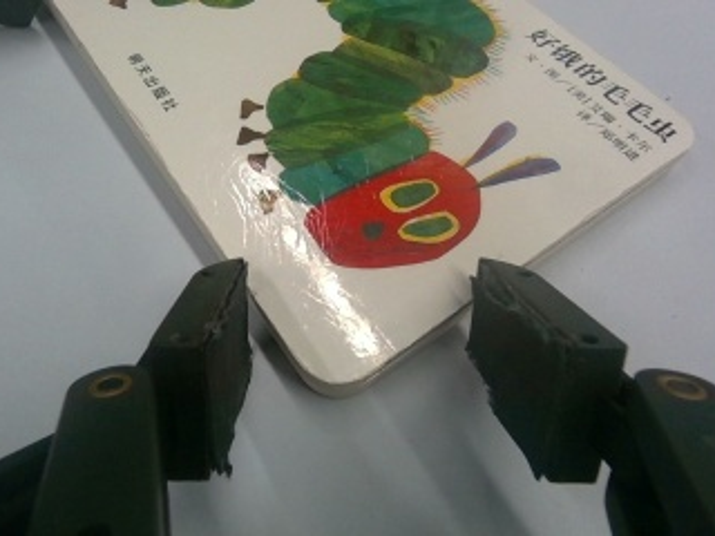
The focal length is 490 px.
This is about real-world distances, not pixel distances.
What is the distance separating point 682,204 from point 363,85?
93 millimetres

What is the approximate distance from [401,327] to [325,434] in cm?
2.8

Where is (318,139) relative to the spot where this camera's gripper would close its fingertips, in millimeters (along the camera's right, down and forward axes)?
(-9, -38, 6)

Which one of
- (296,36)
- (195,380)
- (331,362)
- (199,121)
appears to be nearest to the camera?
(195,380)

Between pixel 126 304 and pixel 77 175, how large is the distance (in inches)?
1.77

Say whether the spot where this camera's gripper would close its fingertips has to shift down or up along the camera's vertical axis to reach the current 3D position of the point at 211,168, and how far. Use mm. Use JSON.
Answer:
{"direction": "up", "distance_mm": 29}

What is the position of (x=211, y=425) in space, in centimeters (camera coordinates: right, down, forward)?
(-2.0, 2.2, 6.6)

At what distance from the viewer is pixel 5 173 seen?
0.415ft

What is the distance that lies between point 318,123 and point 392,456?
0.080 metres

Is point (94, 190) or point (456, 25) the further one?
point (456, 25)

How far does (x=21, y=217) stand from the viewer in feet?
0.393

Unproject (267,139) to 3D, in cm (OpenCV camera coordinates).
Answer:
(-2.2, -3.1, 11.7)

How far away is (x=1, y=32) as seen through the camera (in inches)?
6.09

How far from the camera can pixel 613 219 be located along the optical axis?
0.126 m

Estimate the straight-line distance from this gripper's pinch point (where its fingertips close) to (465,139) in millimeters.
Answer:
49

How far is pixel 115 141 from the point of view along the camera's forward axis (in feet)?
0.438

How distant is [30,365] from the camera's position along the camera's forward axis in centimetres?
10.1

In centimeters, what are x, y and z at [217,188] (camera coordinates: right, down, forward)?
(-3.1, -1.7, 10.5)

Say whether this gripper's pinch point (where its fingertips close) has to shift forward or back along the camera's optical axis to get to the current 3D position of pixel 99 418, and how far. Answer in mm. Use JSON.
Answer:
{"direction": "back", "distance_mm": 57}

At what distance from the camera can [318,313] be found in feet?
0.308

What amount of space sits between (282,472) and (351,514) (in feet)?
0.051

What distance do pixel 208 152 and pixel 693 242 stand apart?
0.413ft

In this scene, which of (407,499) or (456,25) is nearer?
(407,499)

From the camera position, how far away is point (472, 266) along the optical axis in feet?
0.341

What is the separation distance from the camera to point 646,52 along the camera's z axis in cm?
17.4

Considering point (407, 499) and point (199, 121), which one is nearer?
point (407, 499)

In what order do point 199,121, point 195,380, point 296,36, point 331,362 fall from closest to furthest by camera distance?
1. point 195,380
2. point 331,362
3. point 199,121
4. point 296,36
